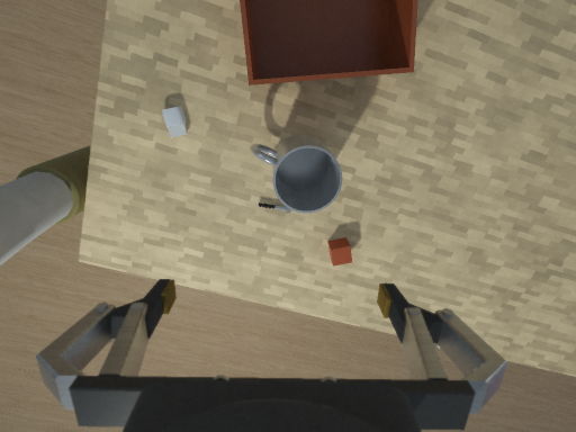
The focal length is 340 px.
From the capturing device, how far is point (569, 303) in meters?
0.640

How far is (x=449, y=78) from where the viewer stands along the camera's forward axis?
18.99 inches

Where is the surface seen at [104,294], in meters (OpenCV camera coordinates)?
(-0.698, 0.297, 1.297)

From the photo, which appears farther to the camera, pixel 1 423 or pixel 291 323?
pixel 1 423

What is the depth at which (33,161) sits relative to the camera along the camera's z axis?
1103 millimetres

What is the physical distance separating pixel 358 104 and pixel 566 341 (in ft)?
2.079

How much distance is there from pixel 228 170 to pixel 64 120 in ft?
2.778

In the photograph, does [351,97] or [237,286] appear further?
[237,286]

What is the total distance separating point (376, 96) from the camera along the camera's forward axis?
486 millimetres

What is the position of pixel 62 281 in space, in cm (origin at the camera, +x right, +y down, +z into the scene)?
(-83.8, 24.4, 126.9)

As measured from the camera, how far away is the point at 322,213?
54.9cm

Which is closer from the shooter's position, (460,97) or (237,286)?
(460,97)

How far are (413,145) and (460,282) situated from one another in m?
0.273

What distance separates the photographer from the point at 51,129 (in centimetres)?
107.1

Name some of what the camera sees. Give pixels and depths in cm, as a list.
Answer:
- plug (174,120): 47.0 cm
- mug (303,172): 51.8 cm
- bolt (275,207): 53.0 cm
- block (340,251): 54.0 cm

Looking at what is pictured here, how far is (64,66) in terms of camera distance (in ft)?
3.306

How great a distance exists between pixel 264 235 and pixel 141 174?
0.210 m

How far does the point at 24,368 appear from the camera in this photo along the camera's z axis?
140.8 centimetres
